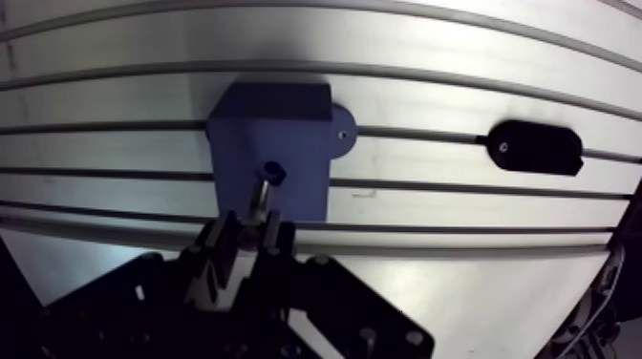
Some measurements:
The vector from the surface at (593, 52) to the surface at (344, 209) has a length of 27.7 cm.
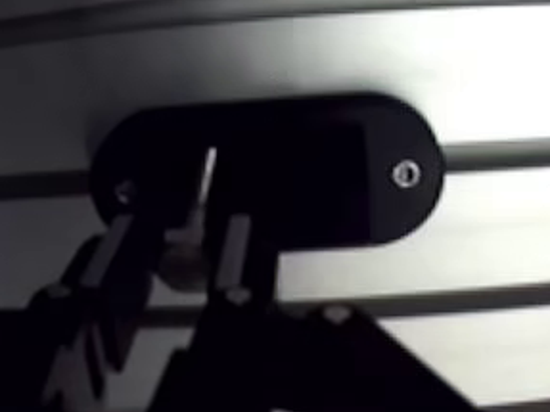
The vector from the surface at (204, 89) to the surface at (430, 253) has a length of 8.6 cm.
